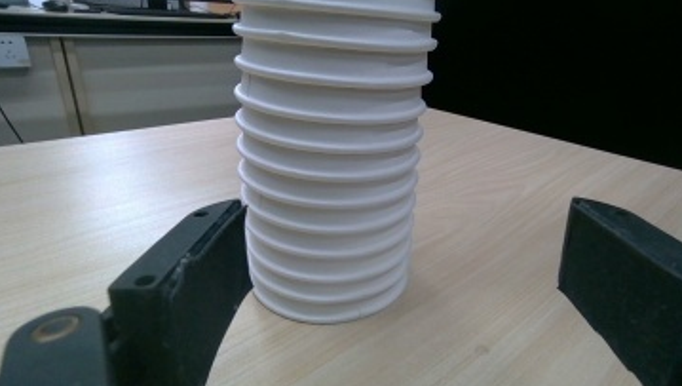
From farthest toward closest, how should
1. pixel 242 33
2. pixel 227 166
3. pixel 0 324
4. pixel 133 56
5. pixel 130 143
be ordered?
pixel 133 56 > pixel 130 143 > pixel 227 166 > pixel 0 324 > pixel 242 33

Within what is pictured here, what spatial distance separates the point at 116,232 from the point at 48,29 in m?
1.326

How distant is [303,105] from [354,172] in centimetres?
3.3

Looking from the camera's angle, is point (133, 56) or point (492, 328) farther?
point (133, 56)

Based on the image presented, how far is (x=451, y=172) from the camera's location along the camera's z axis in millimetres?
384

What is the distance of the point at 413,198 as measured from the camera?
0.201 metres

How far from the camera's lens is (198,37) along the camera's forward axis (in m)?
1.530

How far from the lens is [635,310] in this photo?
70 millimetres

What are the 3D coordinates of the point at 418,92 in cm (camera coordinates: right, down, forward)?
(3.4, -4.3, 17.7)

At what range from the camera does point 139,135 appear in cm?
46.1

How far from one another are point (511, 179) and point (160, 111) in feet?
4.761

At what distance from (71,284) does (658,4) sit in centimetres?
71.5

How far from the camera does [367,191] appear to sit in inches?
6.78

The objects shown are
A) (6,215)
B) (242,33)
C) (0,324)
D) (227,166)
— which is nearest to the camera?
(242,33)

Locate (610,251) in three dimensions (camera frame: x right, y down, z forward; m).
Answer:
(0.052, 0.011, 0.076)

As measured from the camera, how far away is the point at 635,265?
0.070 meters

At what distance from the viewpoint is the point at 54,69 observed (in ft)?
4.292

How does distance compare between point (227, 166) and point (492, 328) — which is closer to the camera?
point (492, 328)

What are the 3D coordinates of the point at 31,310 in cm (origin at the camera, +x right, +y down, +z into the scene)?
(-14.5, 5.5, 20.0)

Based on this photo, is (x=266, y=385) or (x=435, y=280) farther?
(x=435, y=280)

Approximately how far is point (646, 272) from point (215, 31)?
1.689 metres

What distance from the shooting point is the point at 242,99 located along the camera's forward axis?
0.559ft

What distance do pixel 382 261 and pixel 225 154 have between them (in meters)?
0.268
